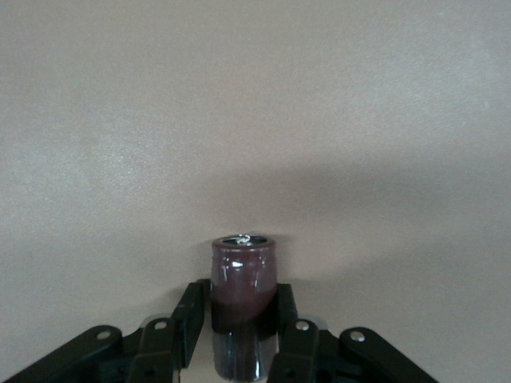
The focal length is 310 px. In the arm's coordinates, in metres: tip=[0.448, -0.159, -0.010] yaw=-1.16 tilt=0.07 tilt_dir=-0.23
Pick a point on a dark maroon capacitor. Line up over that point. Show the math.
Dark maroon capacitor: at (243, 275)
Spot straight below the gripper: (238, 311)
Error right in the image: about 0.003 m
Error up in the image: about 0.028 m
Image right, in the arm's axes = (cos(yaw), sin(yaw)) = (cos(-1.16), sin(-1.16)) = (0.399, -0.917)
Image up, in the arm's axes = (-sin(yaw), cos(yaw)) = (0.917, 0.399)
Move = error right * image right + error up * image up = 0.003 * (0.399, -0.917) + 0.028 * (0.917, 0.399) = (0.027, 0.008) m
Goal = tip + move = (0.448, -0.159) + (0.027, 0.008) = (0.475, -0.151) m
Length of the move = sqrt(0.027^2 + 0.008^2) = 0.028 m
Lined up before the move (within 0.02 m)? 0.028 >= 0.02, so no
